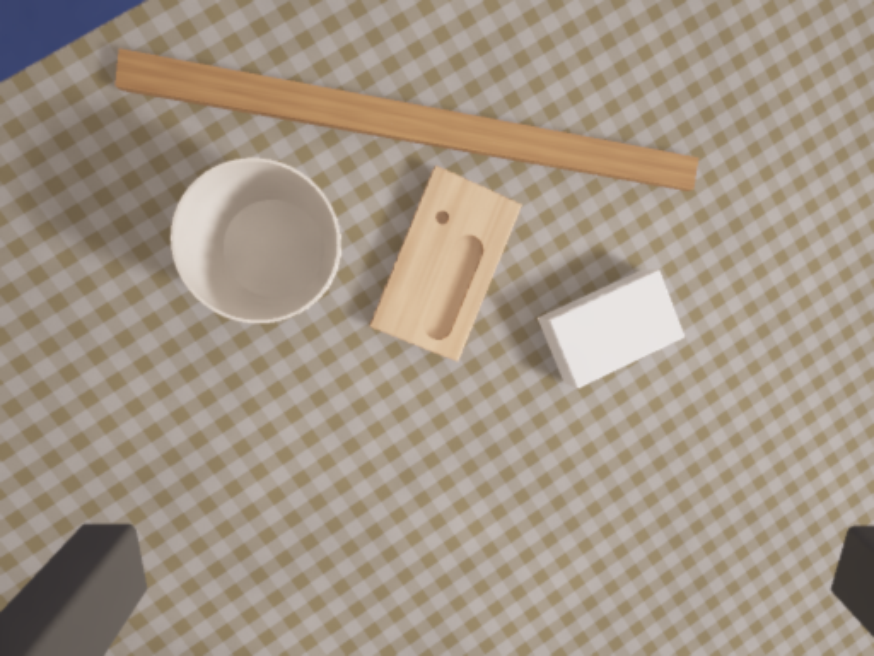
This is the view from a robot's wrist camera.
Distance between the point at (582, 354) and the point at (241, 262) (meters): 0.174 m
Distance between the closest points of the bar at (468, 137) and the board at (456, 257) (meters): 0.011 m
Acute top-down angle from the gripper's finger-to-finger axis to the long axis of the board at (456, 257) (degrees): 68 deg
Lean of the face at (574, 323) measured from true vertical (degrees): 90 deg
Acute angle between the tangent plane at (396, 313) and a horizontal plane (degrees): 0 deg
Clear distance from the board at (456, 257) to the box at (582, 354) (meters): 0.033 m
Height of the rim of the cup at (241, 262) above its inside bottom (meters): 0.042 m
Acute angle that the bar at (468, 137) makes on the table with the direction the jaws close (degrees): 7 deg
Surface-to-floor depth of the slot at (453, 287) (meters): 0.005 m
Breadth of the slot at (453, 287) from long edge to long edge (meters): 0.015 m
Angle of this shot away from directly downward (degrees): 9 deg
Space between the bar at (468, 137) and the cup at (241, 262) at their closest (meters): 0.035 m
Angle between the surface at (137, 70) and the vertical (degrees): 90 deg
